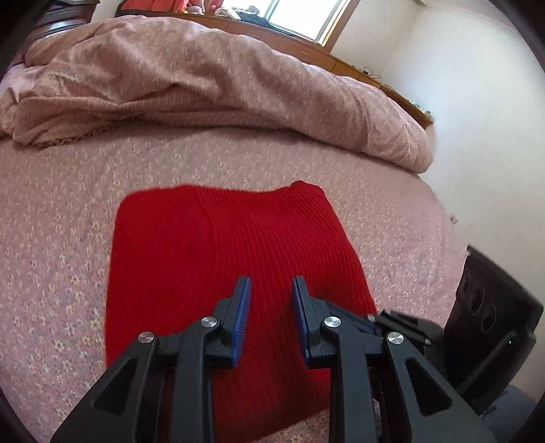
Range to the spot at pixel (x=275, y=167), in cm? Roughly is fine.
About 34 centimetres
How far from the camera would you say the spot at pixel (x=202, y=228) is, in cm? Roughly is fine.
About 15 centimetres
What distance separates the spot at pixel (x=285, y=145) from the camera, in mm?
About 396 millimetres
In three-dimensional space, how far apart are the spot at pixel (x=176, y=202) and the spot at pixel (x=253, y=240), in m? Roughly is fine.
About 0.08 metres
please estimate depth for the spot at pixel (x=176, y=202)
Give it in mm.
About 165 millimetres
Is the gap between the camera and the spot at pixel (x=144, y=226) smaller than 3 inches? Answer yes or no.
No
